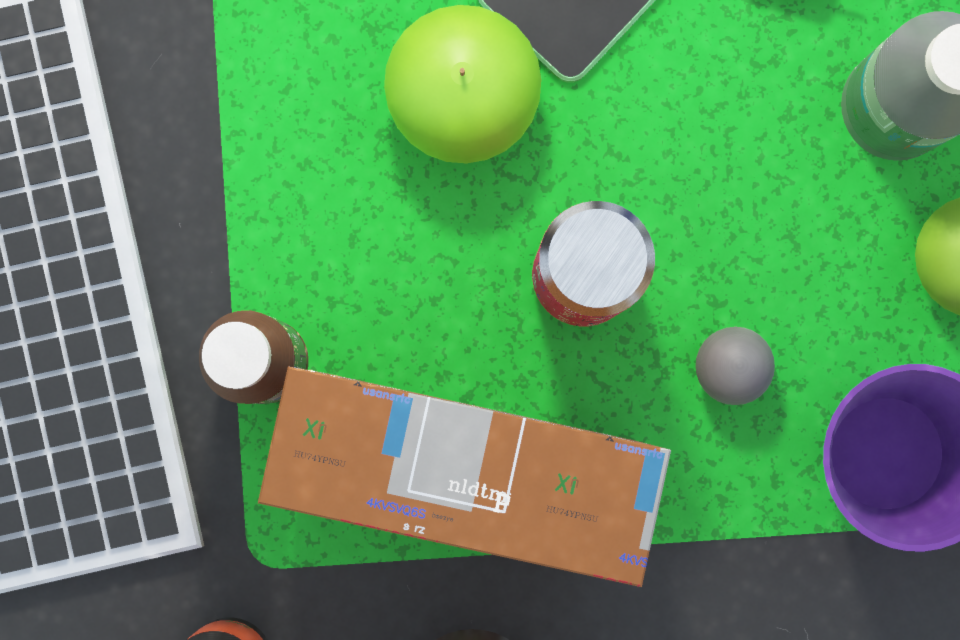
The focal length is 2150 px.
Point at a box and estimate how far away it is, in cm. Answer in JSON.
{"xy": [464, 476], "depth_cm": 89.5}
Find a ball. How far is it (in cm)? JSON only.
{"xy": [735, 365], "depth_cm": 106.9}
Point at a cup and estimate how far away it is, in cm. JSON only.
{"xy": [899, 457], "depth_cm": 110.3}
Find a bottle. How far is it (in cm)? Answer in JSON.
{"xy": [250, 357], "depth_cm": 96.9}
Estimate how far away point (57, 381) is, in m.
1.09
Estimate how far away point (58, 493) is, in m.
1.09
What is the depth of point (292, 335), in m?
1.05
